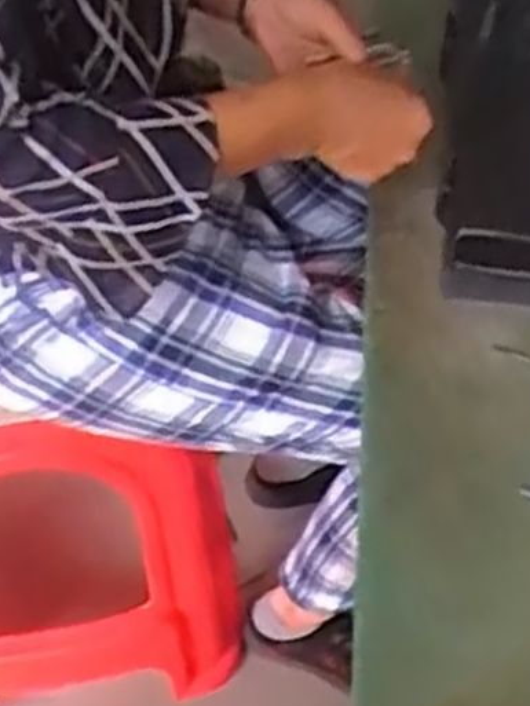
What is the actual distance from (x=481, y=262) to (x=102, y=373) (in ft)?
0.96

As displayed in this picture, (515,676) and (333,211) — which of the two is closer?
(515,676)

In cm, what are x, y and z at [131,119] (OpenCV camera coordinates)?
(-7.8, -13.7, 67.9)

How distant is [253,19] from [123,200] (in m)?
0.24

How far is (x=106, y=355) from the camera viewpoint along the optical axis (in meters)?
0.82

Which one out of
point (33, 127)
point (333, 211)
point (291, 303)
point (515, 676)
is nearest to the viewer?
point (515, 676)

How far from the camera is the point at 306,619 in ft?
3.71

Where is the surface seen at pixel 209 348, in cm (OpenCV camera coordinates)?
(-4.1, -0.2, 82.5)

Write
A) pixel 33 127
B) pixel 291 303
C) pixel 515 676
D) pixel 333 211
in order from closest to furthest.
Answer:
pixel 515 676
pixel 33 127
pixel 291 303
pixel 333 211

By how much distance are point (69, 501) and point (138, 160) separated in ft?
2.13

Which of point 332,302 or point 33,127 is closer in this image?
point 33,127

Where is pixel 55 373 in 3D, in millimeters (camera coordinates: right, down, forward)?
(-155, 18, 830)

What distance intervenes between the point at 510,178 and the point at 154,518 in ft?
1.52

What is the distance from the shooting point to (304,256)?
41.21 inches

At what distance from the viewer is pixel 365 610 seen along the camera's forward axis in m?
0.57

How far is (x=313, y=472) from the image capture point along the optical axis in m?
1.34

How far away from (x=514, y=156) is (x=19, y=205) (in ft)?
1.16

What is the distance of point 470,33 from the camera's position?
36.77 inches

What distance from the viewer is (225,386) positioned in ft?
2.71

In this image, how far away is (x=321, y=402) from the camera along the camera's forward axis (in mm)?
838

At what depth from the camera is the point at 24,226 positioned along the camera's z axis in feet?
2.28

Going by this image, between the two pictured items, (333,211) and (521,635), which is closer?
(521,635)

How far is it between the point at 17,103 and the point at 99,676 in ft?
2.13
